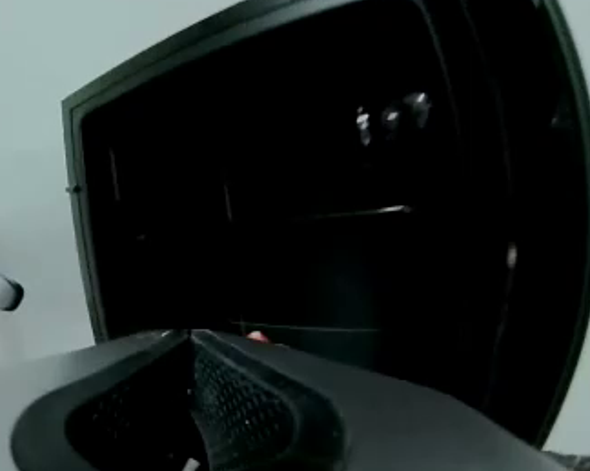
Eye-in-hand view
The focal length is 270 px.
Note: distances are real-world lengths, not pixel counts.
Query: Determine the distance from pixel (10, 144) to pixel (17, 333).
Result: Roughly 0.460 m
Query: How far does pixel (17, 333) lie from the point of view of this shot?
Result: Roughly 0.407 m
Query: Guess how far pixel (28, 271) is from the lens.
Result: Roughly 0.426 m
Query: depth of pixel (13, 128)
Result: Roughly 0.369 m
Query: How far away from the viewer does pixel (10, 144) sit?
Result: Roughly 0.367 m
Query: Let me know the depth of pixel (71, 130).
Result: Roughly 0.213 m
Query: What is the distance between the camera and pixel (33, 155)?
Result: Roughly 0.415 m
